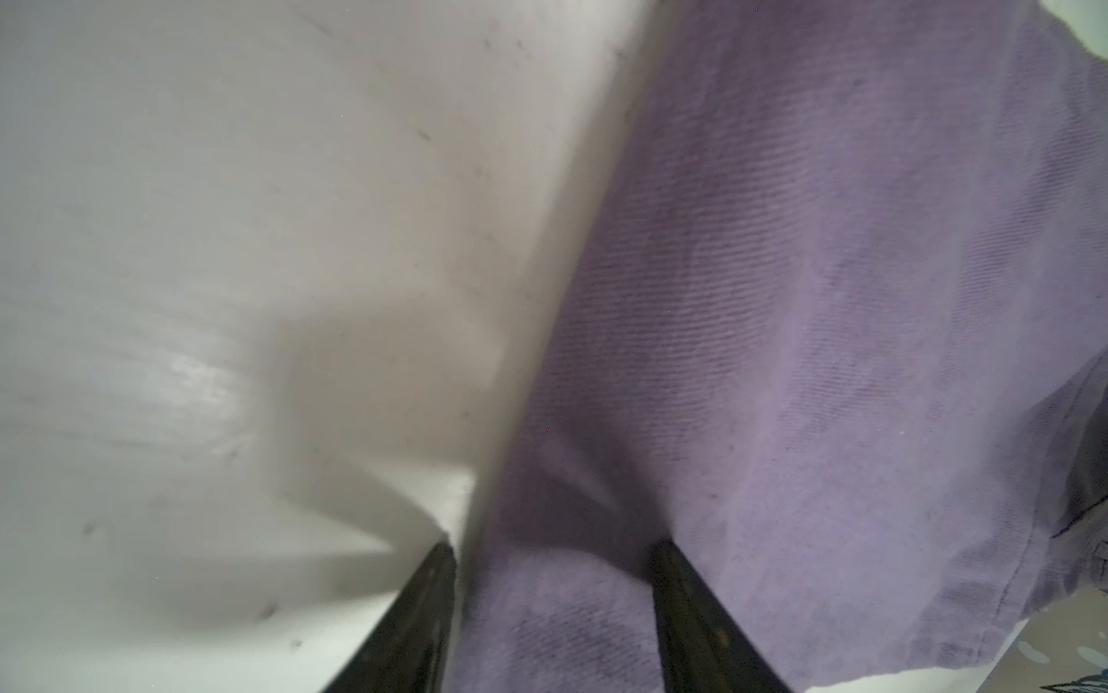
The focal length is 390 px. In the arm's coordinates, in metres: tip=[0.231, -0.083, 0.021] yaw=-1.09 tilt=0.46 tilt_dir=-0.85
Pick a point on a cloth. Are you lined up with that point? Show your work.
Cloth: at (817, 395)
Where the gripper would land: (551, 557)
Error right in the picture ≈ 0.070 m
Error up in the picture ≈ 0.032 m
Picture right, in the arm's axes = (cos(yaw), sin(yaw)) = (cos(-1.09), sin(-1.09)) = (0.462, -0.887)
Picture up, in the arm's axes = (-sin(yaw), cos(yaw)) = (0.887, 0.462)
Move = error right · picture right + error up · picture up = 0.070 · (0.462, -0.887) + 0.032 · (0.887, 0.462) = (0.061, -0.047) m
Goal = tip + move = (0.231, -0.083) + (0.061, -0.047) = (0.292, -0.130) m
Distance to move = √(0.061² + (-0.047)²) = 0.077 m
Lined up (within 0.02 m)? 0.077 ≥ 0.02, so no
